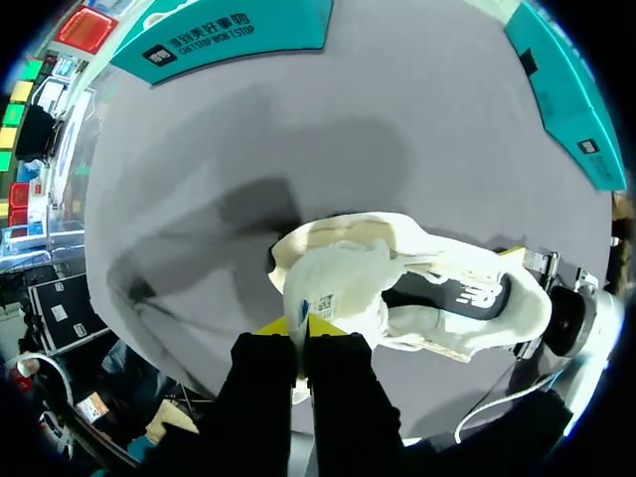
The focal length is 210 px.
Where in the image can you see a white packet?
[343,283]

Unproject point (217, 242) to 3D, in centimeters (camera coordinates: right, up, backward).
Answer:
(-11.9, -0.7, -25.0)

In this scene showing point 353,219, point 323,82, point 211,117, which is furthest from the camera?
point 211,117

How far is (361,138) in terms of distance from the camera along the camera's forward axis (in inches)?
8.25

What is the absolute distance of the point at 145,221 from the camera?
27.6 cm

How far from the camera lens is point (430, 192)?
20.1cm

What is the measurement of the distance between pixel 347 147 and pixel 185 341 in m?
0.379

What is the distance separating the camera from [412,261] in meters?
0.193

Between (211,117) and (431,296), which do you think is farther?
(211,117)

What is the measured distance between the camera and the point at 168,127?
0.255 m

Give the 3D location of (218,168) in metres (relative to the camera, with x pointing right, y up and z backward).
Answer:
(-0.119, 0.089, -0.242)

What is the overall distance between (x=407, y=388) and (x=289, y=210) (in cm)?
29.8

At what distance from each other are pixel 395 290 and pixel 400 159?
14.4cm

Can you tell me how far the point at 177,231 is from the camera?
0.262m

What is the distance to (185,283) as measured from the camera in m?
0.267

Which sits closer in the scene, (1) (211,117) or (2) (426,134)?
(2) (426,134)

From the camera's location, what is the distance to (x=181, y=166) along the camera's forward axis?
254mm

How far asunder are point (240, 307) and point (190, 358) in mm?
176
